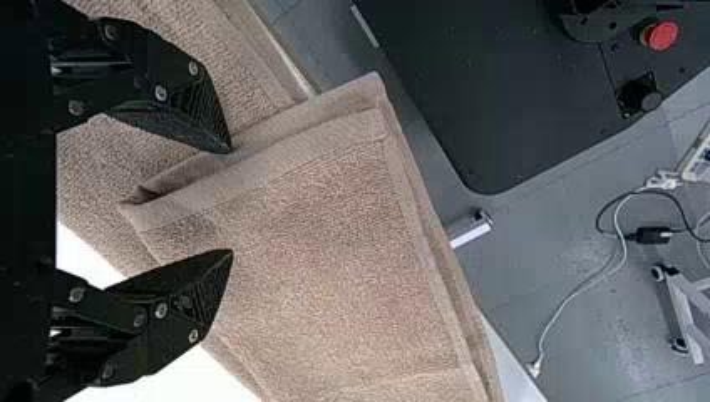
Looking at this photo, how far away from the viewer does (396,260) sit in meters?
0.228

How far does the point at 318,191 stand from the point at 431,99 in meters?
0.501

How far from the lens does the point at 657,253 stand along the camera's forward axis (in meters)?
1.225

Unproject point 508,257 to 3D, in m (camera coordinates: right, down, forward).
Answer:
(0.504, 0.197, 1.237)

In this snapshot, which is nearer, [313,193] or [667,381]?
[313,193]

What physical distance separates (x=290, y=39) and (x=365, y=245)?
83.7 cm

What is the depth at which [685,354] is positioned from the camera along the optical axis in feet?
4.637

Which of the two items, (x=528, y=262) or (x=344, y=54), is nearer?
(x=344, y=54)

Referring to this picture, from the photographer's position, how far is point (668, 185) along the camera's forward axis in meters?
1.097

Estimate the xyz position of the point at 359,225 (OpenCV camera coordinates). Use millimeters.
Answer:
(-1, 15, 216)

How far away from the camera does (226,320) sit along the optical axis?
245 millimetres

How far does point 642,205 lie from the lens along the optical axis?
1136mm

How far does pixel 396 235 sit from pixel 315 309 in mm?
80

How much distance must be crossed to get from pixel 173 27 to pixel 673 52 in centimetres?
78.2

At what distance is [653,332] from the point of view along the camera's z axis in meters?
1.403

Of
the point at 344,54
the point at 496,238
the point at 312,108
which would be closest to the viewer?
the point at 312,108

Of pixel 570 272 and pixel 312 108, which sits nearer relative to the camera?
pixel 312 108

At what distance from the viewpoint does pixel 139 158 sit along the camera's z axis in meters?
0.202

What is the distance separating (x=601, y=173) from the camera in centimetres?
108.7

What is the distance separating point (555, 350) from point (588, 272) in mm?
407

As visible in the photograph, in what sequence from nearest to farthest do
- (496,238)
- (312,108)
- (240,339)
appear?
(312,108)
(240,339)
(496,238)

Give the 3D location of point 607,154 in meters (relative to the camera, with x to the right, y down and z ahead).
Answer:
(0.725, -0.131, 1.060)

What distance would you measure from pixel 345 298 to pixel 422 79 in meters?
0.491
